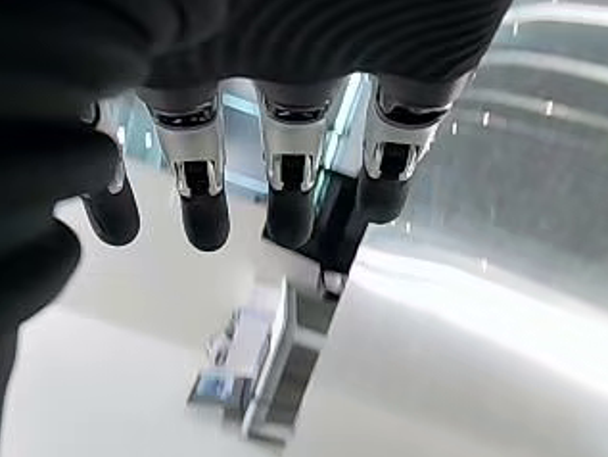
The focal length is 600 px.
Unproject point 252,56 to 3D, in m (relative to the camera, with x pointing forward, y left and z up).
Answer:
(0.087, 0.007, 0.024)

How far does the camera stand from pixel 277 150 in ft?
0.529

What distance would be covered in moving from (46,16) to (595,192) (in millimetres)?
275

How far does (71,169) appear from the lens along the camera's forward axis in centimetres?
6.2

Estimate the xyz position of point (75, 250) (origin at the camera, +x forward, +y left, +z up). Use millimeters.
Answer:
(70, 27, -3)

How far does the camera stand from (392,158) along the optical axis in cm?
16.1

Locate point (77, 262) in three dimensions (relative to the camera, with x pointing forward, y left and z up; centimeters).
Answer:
(7.2, 2.7, -0.4)

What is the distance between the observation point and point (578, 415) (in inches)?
9.17

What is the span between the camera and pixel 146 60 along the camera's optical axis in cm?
6.7

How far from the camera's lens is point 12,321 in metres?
0.059

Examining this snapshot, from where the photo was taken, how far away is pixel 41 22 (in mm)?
50

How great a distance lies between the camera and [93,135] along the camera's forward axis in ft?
0.217

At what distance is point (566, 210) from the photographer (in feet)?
0.978
